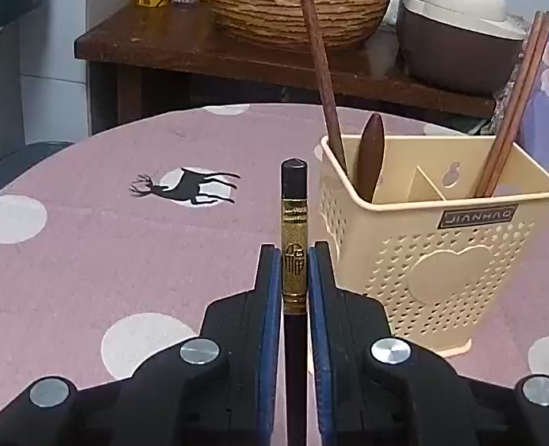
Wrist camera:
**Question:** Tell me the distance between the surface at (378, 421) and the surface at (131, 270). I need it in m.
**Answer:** about 0.339 meters

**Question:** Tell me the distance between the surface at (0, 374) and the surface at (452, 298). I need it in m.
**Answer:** about 0.302 meters

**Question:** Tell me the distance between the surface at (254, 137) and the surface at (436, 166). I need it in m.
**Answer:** about 0.311 meters

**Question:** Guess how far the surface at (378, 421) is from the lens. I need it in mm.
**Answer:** about 69 millimeters

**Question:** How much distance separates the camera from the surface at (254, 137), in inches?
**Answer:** about 22.8 inches

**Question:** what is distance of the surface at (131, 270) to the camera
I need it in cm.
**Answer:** about 38.2 centimeters

